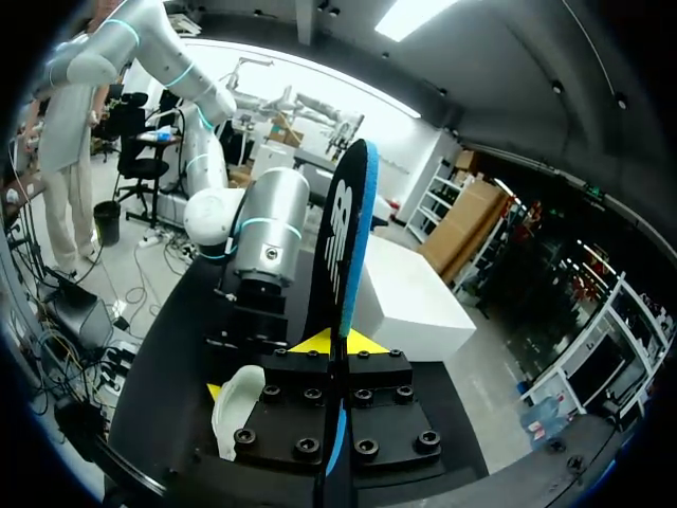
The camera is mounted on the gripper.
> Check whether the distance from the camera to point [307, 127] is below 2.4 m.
No.
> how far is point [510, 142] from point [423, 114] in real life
2.03 m.
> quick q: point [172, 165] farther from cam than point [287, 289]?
Yes.
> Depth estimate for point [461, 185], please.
3.91 m.
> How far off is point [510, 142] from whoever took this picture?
2.79 m.
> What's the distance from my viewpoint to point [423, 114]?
4.05 m.
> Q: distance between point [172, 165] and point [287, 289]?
2.22 m.
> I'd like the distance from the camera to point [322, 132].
3.65 m.
